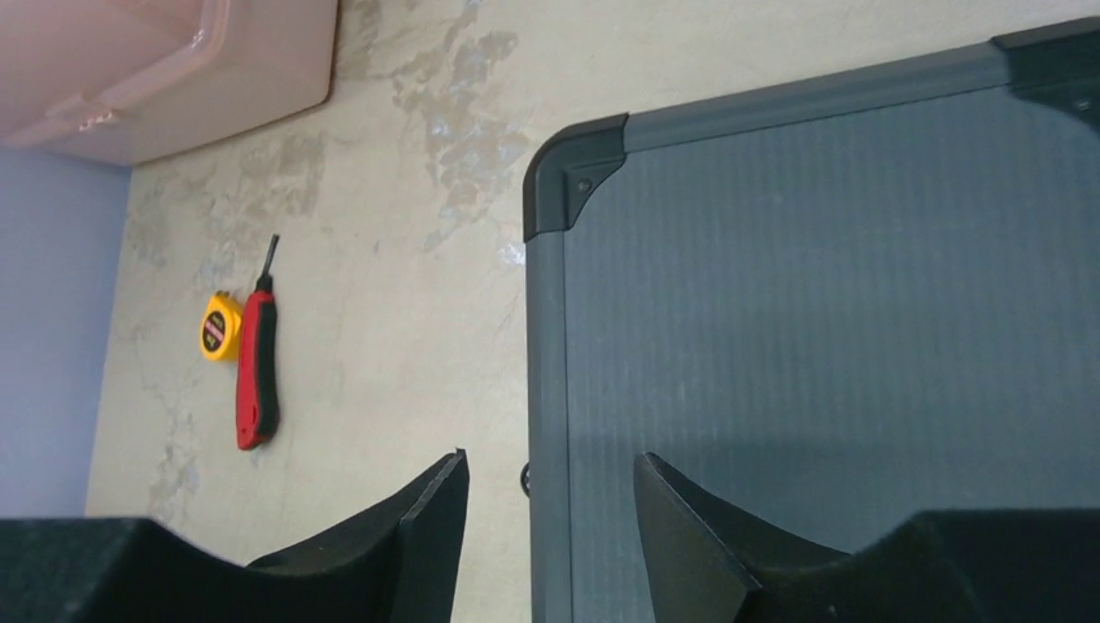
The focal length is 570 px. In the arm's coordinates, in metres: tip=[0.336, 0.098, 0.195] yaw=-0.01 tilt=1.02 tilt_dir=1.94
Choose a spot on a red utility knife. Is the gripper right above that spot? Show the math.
Red utility knife: pixel (257, 399)
Going straight down, the gripper lands at: (733, 436)
Gap right in the image ≈ -0.405 m
Gap up in the image ≈ 0.031 m
Image right, in the arm's axes = (cos(yaw), sin(yaw)) = (cos(-0.01), sin(-0.01)) = (1.000, -0.010)
Image up, in the arm's axes = (-sin(yaw), cos(yaw)) = (0.010, 1.000)
Move = gap right × image right + gap up × image up = -0.405 × (1.000, -0.010) + 0.031 × (0.010, 1.000) = (-0.405, 0.035) m
Goal = tip + move = (0.336, 0.098) + (-0.405, 0.035) = (-0.069, 0.133) m
Length of the move = √((-0.405)² + 0.035²) = 0.407 m
Lined up (within 0.02 m)? 0.407 ≥ 0.02, so no
